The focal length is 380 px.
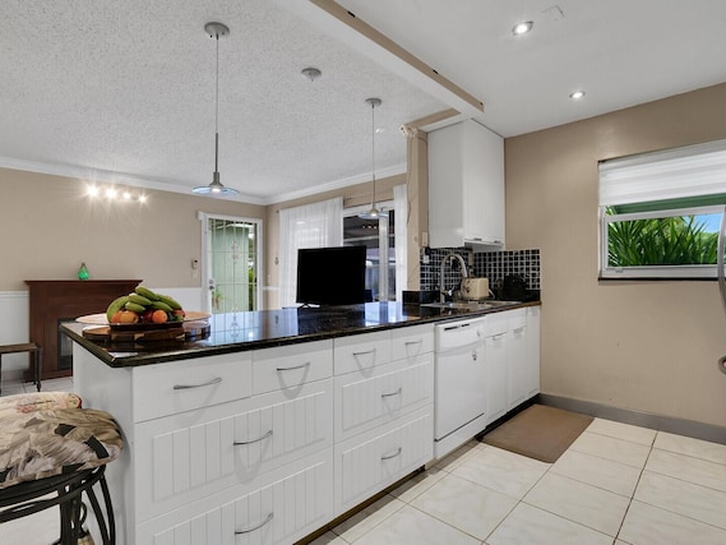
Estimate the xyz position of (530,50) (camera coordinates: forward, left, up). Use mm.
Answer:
(2260, -971, 1291)

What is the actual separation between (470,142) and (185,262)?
4.37m

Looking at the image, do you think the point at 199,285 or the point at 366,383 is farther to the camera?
the point at 199,285

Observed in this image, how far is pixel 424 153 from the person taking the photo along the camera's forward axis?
3.31 meters

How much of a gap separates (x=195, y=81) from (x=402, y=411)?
249 cm

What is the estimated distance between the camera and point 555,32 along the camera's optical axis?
6.88 ft

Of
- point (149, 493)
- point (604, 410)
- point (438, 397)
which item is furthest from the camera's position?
point (604, 410)

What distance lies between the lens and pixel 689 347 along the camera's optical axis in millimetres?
2730

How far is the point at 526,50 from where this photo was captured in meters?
2.26

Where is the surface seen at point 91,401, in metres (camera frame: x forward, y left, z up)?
(1.47, 1.06, -0.50)

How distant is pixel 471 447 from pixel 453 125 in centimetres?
242

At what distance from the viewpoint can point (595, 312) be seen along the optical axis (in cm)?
311

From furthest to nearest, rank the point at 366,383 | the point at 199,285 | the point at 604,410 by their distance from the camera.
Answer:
the point at 199,285 → the point at 604,410 → the point at 366,383

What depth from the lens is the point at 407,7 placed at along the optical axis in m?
1.88

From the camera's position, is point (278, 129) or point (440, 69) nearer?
point (440, 69)

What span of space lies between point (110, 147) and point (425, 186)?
3.22 metres

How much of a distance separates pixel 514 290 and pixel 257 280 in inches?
175

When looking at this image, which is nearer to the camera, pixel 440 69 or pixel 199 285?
pixel 440 69

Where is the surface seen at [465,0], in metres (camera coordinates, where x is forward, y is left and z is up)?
(1.85, -0.49, 1.30)

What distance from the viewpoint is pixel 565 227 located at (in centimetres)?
326

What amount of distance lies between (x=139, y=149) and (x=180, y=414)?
3718 mm

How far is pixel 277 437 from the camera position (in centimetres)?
138

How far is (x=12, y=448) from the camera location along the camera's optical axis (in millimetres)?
922
